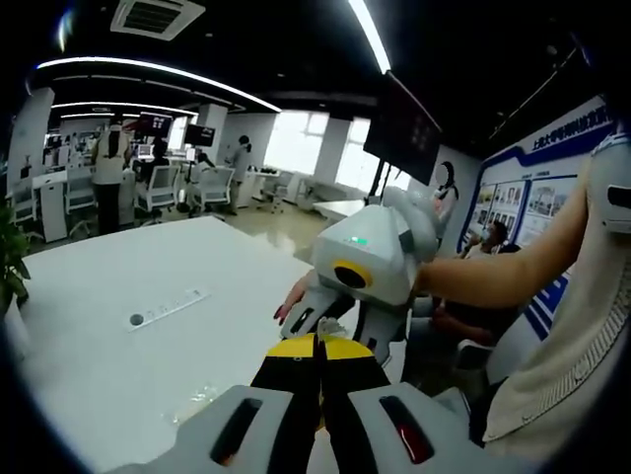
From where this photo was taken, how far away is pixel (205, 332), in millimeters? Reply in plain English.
Looking through the camera, pixel (205, 332) is about 412 mm away.
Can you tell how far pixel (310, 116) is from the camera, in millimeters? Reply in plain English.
Measured from the camera, pixel (310, 116) is 4865 mm away.
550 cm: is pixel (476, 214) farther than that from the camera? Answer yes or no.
No
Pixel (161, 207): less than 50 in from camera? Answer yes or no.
No
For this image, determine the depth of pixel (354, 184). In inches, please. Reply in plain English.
Pixel (354, 184) appears at a camera distance of 189.1 in.
